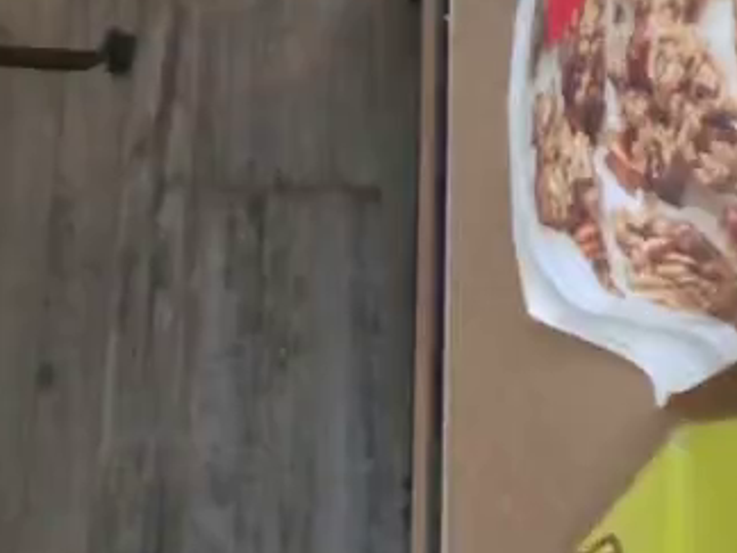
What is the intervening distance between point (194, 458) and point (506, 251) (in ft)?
2.484

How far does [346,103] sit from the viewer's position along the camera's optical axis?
113.5 centimetres

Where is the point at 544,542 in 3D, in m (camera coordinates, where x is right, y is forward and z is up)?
(0.036, 0.276, -0.054)

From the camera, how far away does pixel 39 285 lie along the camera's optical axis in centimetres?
108.1

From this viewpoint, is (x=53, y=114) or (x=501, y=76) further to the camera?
(x=53, y=114)

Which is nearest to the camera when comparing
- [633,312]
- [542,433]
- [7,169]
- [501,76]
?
[633,312]

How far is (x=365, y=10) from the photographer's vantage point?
116.8cm

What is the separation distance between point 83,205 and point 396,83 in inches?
10.51

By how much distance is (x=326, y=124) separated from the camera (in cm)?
112.9

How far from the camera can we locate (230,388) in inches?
41.20

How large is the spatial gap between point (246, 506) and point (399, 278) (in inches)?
8.32

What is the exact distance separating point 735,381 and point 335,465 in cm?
75.3

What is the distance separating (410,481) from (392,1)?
41.2 centimetres

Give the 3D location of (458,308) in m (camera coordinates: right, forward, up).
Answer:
(0.019, 0.296, -0.007)

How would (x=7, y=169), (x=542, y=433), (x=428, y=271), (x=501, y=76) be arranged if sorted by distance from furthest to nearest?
(x=7, y=169) → (x=428, y=271) → (x=501, y=76) → (x=542, y=433)

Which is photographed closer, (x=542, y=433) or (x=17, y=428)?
(x=542, y=433)

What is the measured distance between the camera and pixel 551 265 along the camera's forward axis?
0.895ft

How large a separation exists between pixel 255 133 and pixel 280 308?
15.1cm

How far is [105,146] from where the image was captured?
1.125 metres

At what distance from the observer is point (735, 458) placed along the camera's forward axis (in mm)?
126

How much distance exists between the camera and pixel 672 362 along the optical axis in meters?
0.272

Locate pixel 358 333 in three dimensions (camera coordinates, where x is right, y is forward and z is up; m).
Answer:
(-0.008, 1.061, -0.044)
